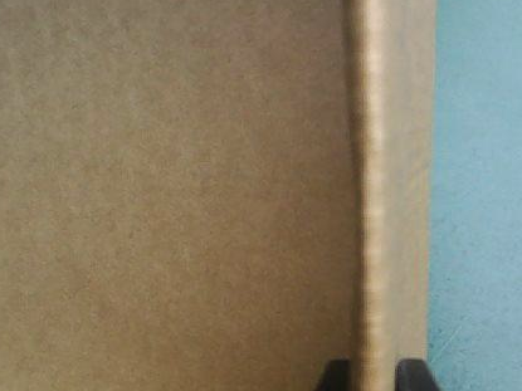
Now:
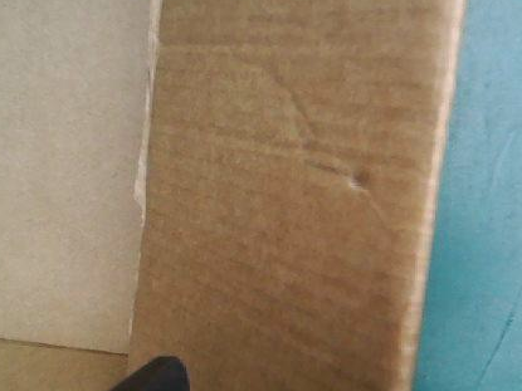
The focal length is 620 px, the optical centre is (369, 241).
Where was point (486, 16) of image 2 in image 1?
[475, 348]
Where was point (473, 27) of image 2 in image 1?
[468, 352]
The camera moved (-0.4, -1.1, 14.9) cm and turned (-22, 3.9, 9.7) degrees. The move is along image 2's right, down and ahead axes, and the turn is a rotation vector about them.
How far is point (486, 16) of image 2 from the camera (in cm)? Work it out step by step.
In image 1: (475, 348)
Lens distortion: small
Corrected for the turn = (475, 348) rotated by (22, -3.9, -9.7) degrees = (429, 92)
Shift in y = 92 - 16 = 76 px
Pixels from centre = 92 - 241 = -149 px
Depth = (focal length * move down - pixels from centre * move ahead) / shift = (620 * (-1.1) - (-149) * 14.9) / 76 = (-682 - (-2220.1)) / 76 = 1538.1 / 76 = 20.2 cm
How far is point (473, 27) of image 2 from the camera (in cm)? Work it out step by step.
In image 1: (468, 352)
Lens distortion: small
Corrected for the turn = (468, 352) rotated by (22, -3.9, -9.7) degrees = (422, 97)
Shift in y = 97 - 27 = 70 px
Pixels from centre = 97 - 241 = -144 px
Depth = (focal length * move down - pixels from centre * move ahead) / shift = (620 * (-1.1) - (-144) * 14.9) / 70 = (-682 - (-2145.6)) / 70 = 1463.6 / 70 = 20.9 cm
